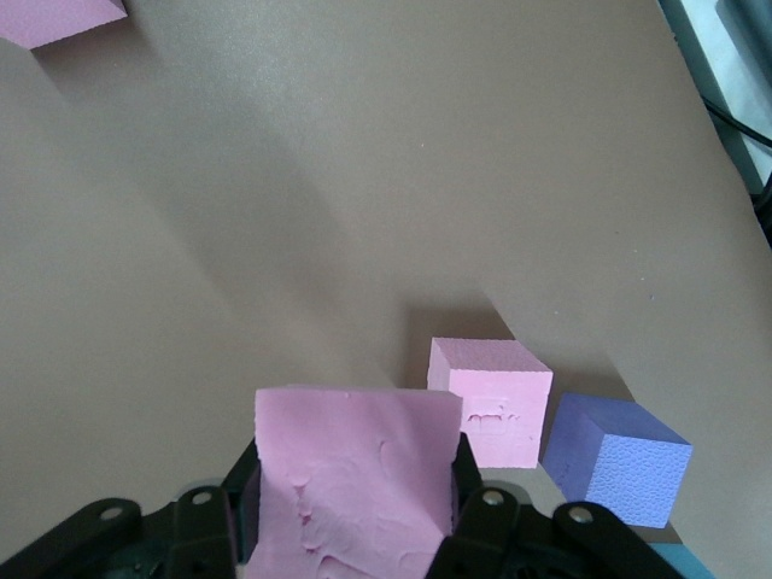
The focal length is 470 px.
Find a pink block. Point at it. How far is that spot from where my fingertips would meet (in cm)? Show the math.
Where the fingertips would meet: at (360, 471), depth ≈ 16.4 cm
Pink block: at (490, 398), depth ≈ 26.9 cm
Ahead = object depth - fingertip depth = 26.9 - 16.4 = 10.5 cm
Right of the fingertips ≈ 6.8 cm
Down from the fingertips ≈ -0.2 cm
Total distance = sqrt(ahead^2 + right^2 + down^2) = sqrt(10.5^2 + 6.8^2 + (-0.2)^2) = 12.5 cm
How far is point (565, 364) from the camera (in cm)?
33.3
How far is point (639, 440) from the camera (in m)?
0.282
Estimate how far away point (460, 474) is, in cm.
12.9
